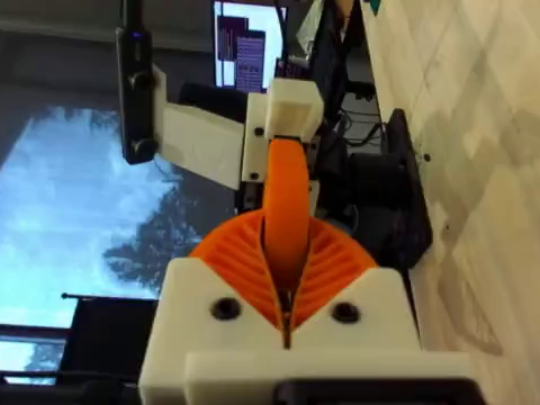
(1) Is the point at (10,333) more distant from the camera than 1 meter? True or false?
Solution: true
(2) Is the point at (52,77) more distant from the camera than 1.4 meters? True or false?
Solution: true
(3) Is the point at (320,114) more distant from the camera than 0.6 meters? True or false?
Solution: false
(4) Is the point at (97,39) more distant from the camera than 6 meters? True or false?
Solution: false
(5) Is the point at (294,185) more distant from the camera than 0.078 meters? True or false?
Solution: true
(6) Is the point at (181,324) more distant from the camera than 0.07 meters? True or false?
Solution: true
